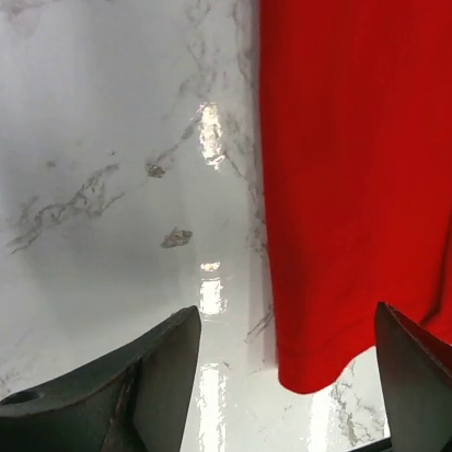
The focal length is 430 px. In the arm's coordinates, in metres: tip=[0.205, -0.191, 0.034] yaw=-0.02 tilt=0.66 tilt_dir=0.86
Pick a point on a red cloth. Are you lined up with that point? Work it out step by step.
Red cloth: at (444, 139)
Spot straight below the gripper: (254, 287)
Error right in the image: about 0.086 m
Error up in the image: about 0.054 m
Image right, in the arm's axes = (cos(yaw), sin(yaw)) = (cos(-0.02), sin(-0.02)) = (1.000, -0.020)
Image up, in the arm's axes = (-sin(yaw), cos(yaw)) = (0.020, 1.000)
Move = error right * image right + error up * image up = 0.086 * (1.000, -0.020) + 0.054 * (0.020, 1.000) = (0.087, 0.052) m
Goal = tip + move = (0.205, -0.191) + (0.087, 0.052) = (0.292, -0.139) m
Length of the move = sqrt(0.087^2 + 0.052^2) = 0.101 m
Lined up (within 0.02 m)? 0.101 >= 0.02, so no
